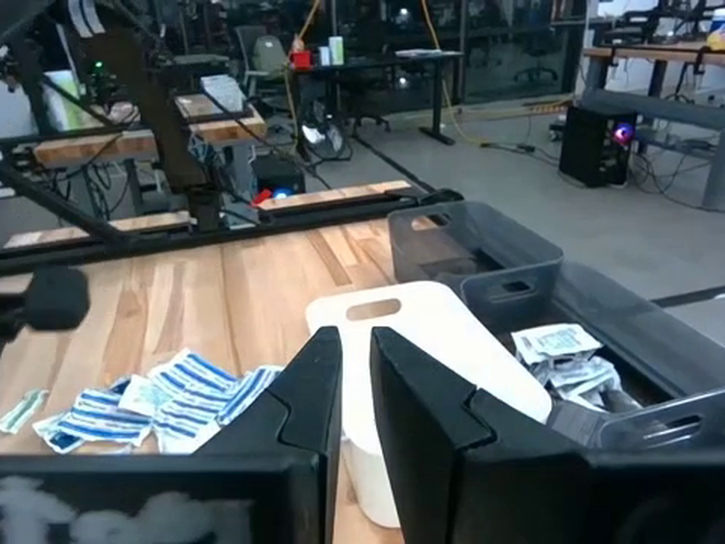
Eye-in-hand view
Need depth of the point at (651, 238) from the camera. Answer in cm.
Approximately 273.6 cm.

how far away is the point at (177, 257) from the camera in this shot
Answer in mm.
Somewhere near 739 mm.

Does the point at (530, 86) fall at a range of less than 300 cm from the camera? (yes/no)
no

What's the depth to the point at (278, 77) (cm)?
It's about 403.3 cm away.

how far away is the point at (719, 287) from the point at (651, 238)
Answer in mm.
525 mm or so.

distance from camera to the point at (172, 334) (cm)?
Roughly 55.2 cm from the viewpoint.

